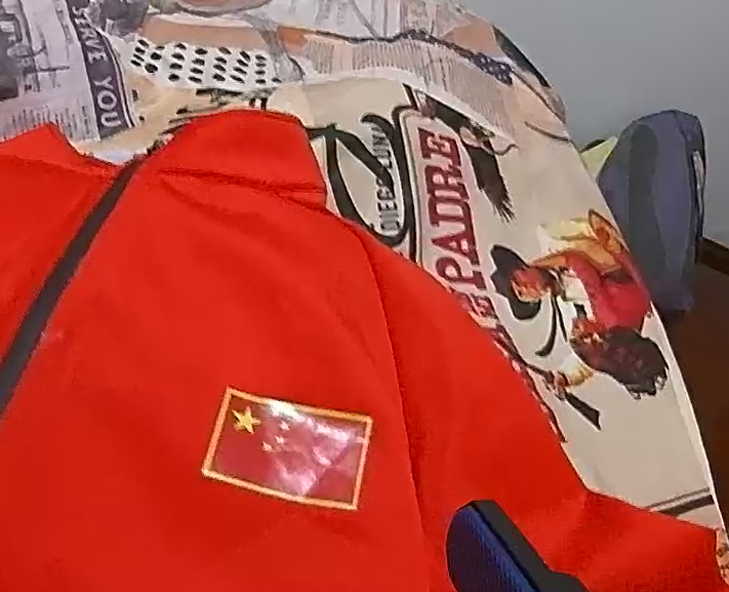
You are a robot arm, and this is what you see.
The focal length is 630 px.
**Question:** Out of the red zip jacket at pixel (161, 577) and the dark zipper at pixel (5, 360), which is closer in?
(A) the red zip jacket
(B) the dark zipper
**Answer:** (A)

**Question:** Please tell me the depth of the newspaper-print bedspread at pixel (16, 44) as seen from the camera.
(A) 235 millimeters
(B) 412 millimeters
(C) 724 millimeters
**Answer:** (B)

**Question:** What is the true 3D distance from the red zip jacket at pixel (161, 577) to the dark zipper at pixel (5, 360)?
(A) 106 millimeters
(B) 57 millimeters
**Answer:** (A)

